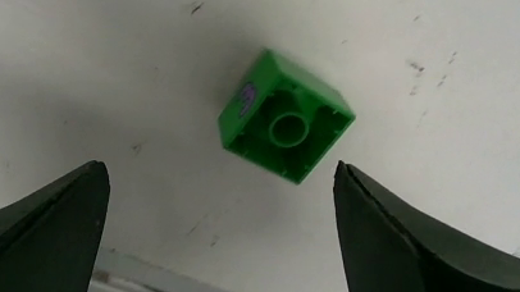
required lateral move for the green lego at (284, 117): Right
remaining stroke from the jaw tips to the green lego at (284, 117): 1.0 in
